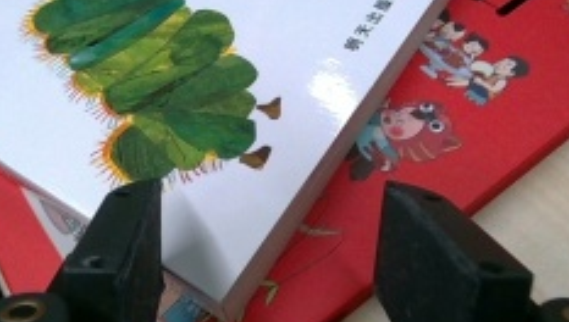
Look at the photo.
Operator: What distance separates the spot at pixel (506,289) from the camera in centimetres? Answer in a sentence.
Robot: The spot at pixel (506,289) lies at roughly 6.6 cm from the camera.
Operator: Would you say the spot at pixel (213,135) sits under 20 cm away from the camera? Yes or no?
Robot: Yes
Operator: In this image, is the spot at pixel (262,81) over 30 cm away from the camera? Yes or no?
Robot: No
Operator: Camera-wise, the spot at pixel (199,220) or the spot at pixel (343,247), which is closer? Answer in a sentence.
Robot: Between the spot at pixel (199,220) and the spot at pixel (343,247), the one that comes first in depth is the spot at pixel (199,220).
Operator: Estimate the camera's range to the spot at pixel (191,276). In centimetres, please. Tell me briefly.
Robot: The depth of the spot at pixel (191,276) is 9.2 cm.
